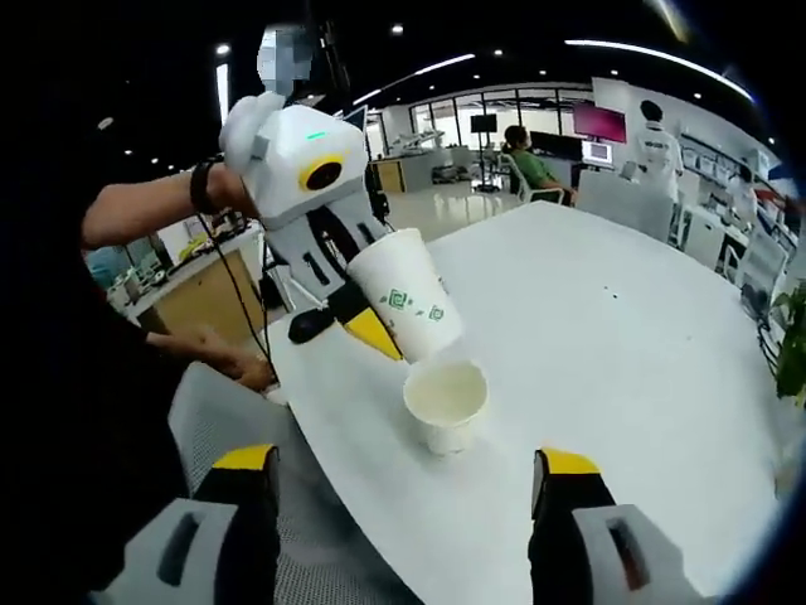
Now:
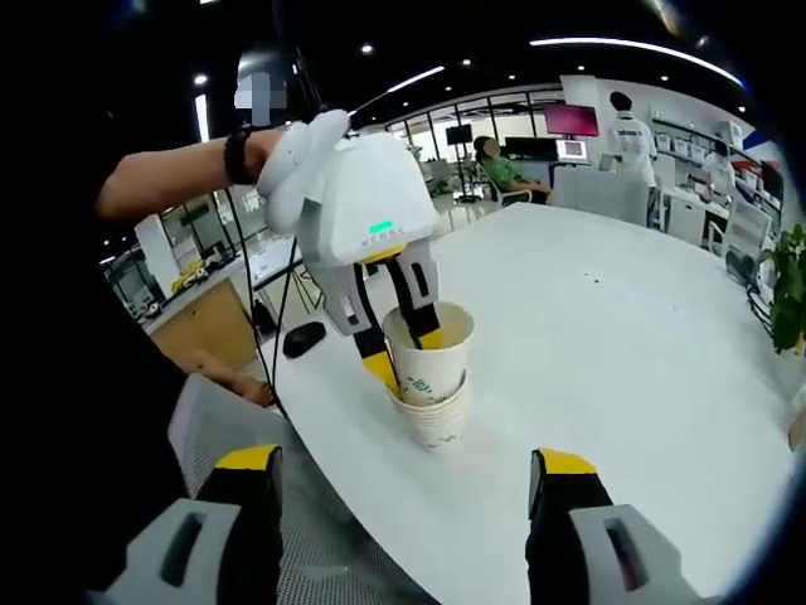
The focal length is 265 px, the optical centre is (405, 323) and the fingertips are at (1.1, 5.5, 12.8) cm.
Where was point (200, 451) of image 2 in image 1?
[200, 439]
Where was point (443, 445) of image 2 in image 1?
[449, 455]
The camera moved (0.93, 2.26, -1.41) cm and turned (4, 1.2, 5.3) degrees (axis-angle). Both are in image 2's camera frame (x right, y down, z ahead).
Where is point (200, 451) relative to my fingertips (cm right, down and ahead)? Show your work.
Match in image 1: (200, 439)
Lens distortion: too large to triangulate
Depth ~ 19.2 cm
Right of the camera ~ -21.5 cm
Down from the camera ~ 13.5 cm
From the fingertips = (right, down, depth) - fingertips = (-21.5, 13.5, 19.2) - (1.1, 5.5, 12.8) = (-22.6, 8.0, 6.4) cm
If I closed now, would that point be between the fingertips? no
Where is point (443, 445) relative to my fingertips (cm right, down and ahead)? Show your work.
Match in image 1: (449, 455)
Lens distortion: small
Without the rotation = (449, 455) rotated by (-4, -1.2, -5.3) degrees = (458, 474)
Disparity in y = 474 - 445 = 29 px
Pixels from centre = 474 - 323 = 151 px
Depth = (focal length * move down - pixels from centre * move ahead) / disparity = (265 * 2.26 - 151 * (-1.41)) / 29 = (598.9 - (-212.91)) / 29 = 811.81 / 29 = 28.0 cm
Right of the camera ~ 4.4 cm
Down from the camera ~ 14.0 cm
From the fingertips = (right, down, depth) - fingertips = (4.4, 14.0, 28.0) - (1.1, 5.5, 12.8) = (3.3, 8.5, 15.2) cm
If I closed now, would that point be between the fingertips? no
